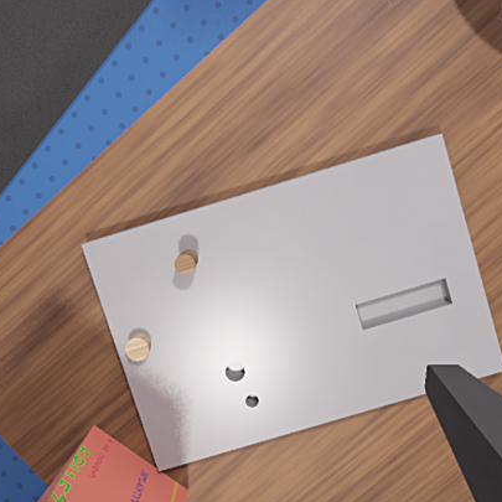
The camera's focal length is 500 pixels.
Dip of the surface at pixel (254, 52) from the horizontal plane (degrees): 0 deg
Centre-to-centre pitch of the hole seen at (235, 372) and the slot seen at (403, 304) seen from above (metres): 0.09 m
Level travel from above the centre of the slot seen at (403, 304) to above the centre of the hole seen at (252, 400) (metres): 0.09 m
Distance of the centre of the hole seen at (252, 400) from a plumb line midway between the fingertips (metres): 0.08 m
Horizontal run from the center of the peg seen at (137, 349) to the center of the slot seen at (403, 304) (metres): 0.13 m
